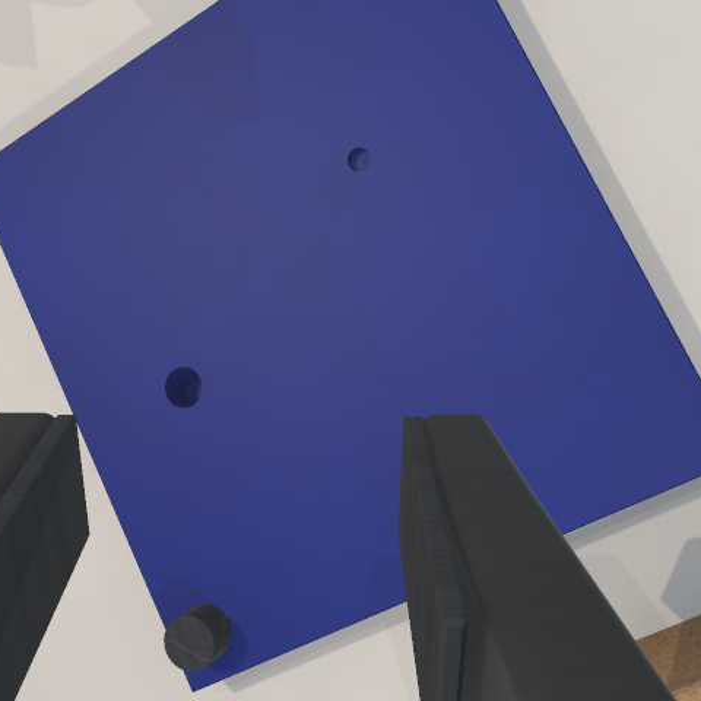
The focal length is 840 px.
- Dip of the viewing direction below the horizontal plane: 73°
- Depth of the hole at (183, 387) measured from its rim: 1 centimeter
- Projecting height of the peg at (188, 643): 1 centimeter
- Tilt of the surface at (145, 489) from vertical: 90°
